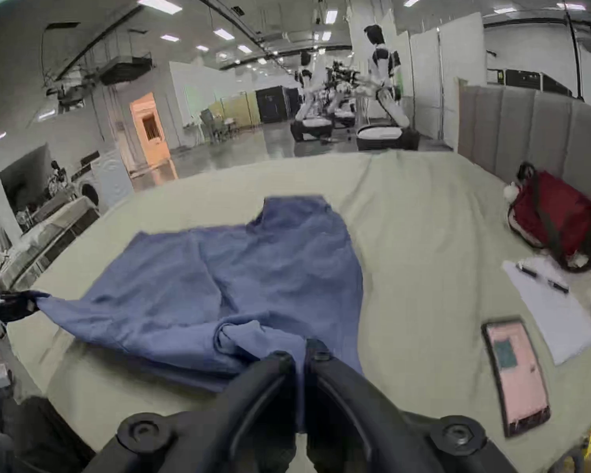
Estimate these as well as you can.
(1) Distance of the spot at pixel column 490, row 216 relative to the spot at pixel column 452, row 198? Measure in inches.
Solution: 4.7 in
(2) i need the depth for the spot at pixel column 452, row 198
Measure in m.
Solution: 0.508 m
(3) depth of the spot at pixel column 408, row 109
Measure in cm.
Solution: 334.6 cm
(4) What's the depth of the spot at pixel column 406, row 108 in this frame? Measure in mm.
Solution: 3379 mm
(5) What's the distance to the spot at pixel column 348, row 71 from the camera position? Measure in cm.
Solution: 178.1 cm
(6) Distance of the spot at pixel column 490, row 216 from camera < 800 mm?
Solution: yes
